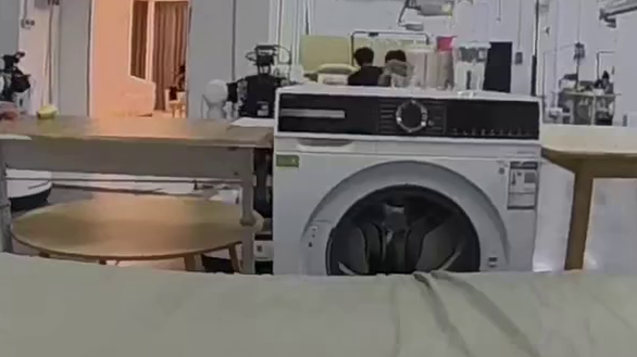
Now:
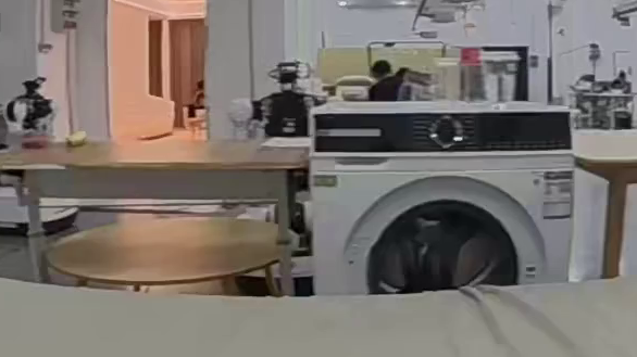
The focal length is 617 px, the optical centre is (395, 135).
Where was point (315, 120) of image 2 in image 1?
[281, 100]
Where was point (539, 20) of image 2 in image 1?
[526, 17]
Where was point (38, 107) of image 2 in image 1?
[16, 82]
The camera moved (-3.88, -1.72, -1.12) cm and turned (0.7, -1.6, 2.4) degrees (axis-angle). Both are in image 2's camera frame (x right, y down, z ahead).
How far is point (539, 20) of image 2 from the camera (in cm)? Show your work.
Match in image 1: (526, 17)
Lens distortion: small
With the camera's turn undone = (526, 17) rotated by (-0.7, 1.6, -2.4) degrees = (539, 18)
Shift in y = 18 − 20 = -2 px, too small to triangulate
Estimated depth ≈ 786.6 cm
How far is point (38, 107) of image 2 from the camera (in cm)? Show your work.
Match in image 1: (16, 82)
Lens distortion: too large to triangulate
Estimated depth ≈ 344.3 cm
